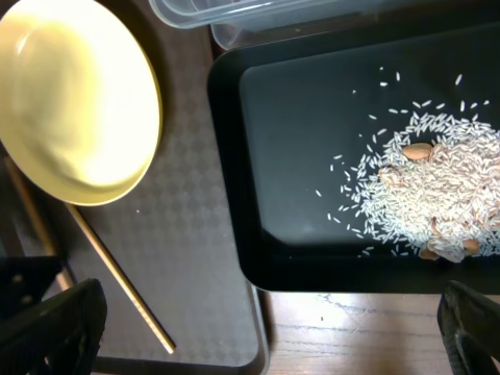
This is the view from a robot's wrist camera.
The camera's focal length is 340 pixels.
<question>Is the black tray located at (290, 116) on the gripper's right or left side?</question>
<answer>right</answer>
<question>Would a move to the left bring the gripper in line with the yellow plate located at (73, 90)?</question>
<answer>yes</answer>
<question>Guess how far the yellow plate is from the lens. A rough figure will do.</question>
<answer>around 313 millimetres</answer>
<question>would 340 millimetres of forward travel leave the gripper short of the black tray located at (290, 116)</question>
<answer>no</answer>
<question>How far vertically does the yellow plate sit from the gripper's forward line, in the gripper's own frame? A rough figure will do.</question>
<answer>up by 23 millimetres</answer>
